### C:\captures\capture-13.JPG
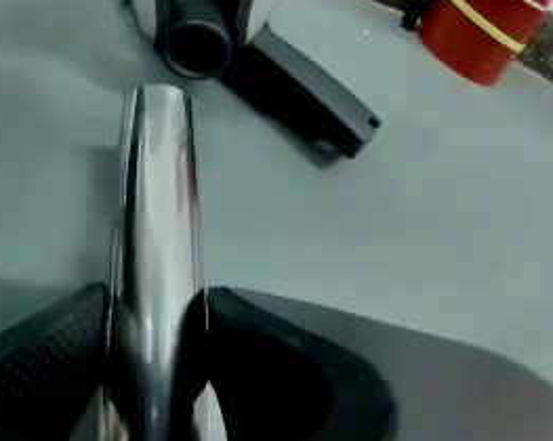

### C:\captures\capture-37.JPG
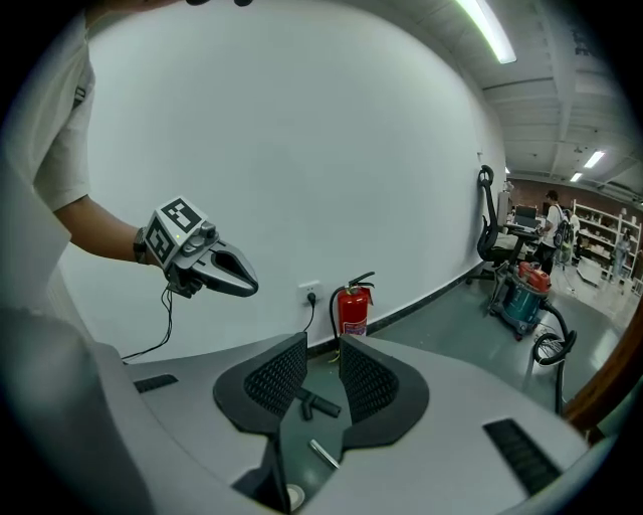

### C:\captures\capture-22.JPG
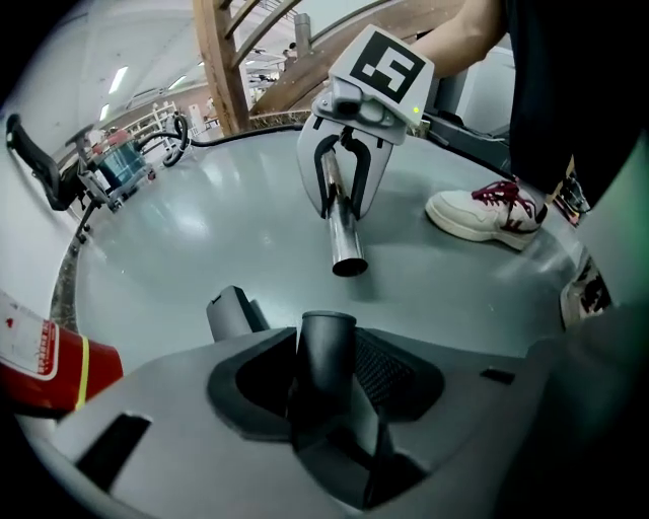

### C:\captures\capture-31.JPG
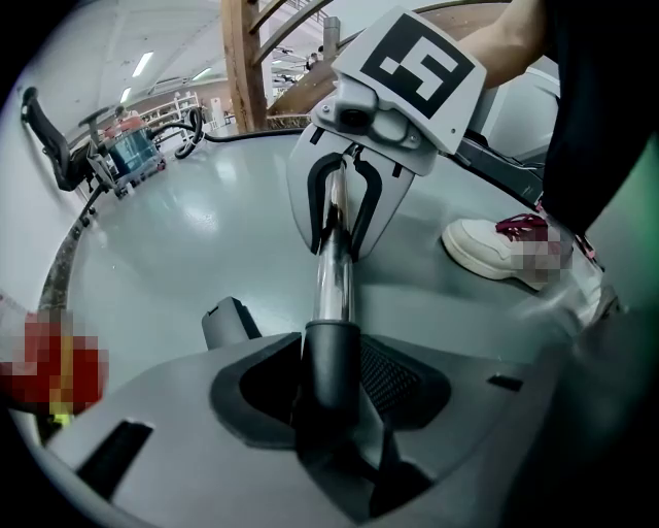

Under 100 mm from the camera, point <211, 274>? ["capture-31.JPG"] no
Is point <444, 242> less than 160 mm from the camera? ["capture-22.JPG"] no
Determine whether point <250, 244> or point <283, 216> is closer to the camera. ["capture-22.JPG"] point <250, 244>
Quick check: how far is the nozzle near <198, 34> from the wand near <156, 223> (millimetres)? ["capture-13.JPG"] 110 mm
